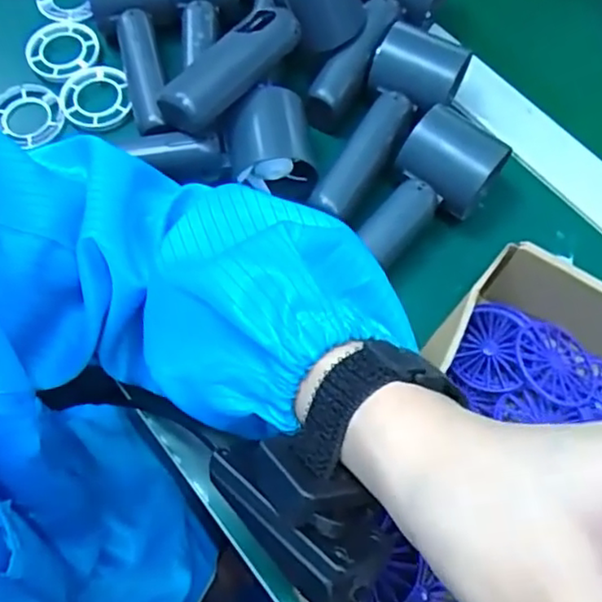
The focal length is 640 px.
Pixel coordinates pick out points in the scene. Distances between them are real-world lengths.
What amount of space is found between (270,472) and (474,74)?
1.094ft

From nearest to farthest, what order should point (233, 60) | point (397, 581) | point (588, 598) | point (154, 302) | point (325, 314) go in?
point (588, 598) < point (325, 314) < point (154, 302) < point (397, 581) < point (233, 60)

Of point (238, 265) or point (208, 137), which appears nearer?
point (238, 265)

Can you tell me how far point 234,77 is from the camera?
0.375 meters

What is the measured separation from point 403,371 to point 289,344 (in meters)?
0.042

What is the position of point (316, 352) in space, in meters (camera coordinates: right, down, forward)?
(0.005, 0.018, 0.229)

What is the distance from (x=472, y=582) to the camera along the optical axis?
160 mm

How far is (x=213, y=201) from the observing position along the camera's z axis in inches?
11.48

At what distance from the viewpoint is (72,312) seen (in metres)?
0.303

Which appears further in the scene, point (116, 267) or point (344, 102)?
point (344, 102)

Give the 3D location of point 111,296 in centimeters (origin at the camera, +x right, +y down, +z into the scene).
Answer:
(-8.9, -0.2, 29.8)

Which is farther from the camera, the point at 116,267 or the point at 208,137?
the point at 208,137

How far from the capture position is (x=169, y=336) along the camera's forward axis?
267mm

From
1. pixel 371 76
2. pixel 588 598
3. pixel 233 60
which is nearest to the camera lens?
pixel 588 598

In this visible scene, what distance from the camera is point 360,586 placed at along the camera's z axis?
0.725ft

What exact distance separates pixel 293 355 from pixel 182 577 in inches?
11.79

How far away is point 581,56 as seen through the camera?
1105mm

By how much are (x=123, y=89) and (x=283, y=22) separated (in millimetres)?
130

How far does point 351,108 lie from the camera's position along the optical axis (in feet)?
1.390

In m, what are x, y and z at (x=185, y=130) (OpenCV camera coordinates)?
(-0.069, -0.102, 0.379)

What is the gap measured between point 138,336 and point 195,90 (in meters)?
0.155

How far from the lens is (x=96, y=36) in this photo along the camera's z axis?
1.463 ft

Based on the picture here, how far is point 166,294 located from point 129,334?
58 millimetres
